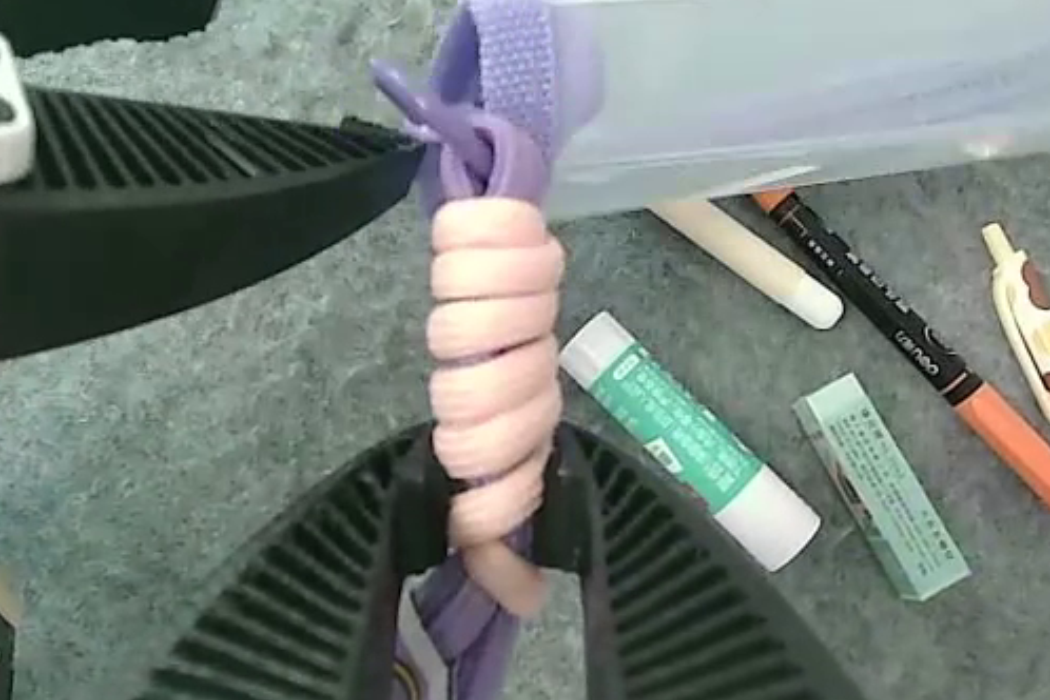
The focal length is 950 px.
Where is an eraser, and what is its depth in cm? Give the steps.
Location: (880, 488)
Endpoints: (848, 508), (912, 471)
Size in the image = sqrt((912 - 848)^2 + (508 - 471)^2) = 74 px
Physical size: about 1.9 cm
Distance = focal length * physical size / size in the image = 950 * 1.9 / 74 = 24.4 cm
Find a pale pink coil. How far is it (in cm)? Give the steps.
Location: (494, 361)
Endpoints: (490, 592), (497, 198)
Size in the image = sqrt((497 - 490)^2 + (592 - 198)^2) = 394 px
Physical size: about 5.1 cm
Distance = focal length * physical size / size in the image = 950 * 5.1 / 394 = 12.3 cm
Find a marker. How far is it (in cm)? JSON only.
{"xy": [922, 346], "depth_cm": 26.6}
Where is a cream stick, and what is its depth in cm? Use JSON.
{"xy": [751, 260], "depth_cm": 26.8}
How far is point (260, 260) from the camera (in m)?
0.12
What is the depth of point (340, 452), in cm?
26.3
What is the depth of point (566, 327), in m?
0.27
